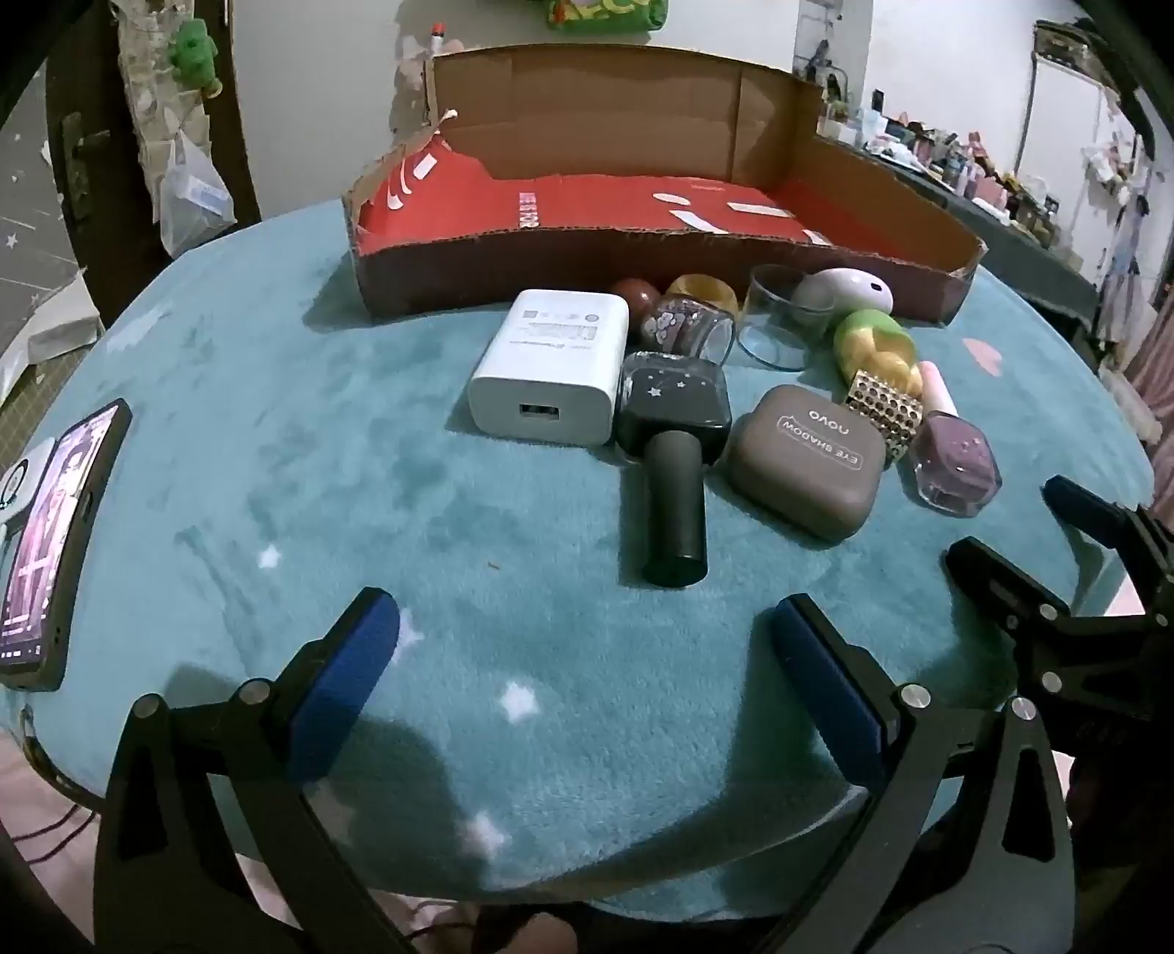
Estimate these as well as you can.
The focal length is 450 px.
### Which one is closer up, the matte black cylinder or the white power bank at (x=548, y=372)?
the matte black cylinder

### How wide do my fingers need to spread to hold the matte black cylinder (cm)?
1.5 centimetres

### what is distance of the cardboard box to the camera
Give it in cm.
29.9 centimetres

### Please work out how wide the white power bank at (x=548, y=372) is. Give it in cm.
4.3 centimetres

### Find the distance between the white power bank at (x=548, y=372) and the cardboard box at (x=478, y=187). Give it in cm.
26.3 centimetres

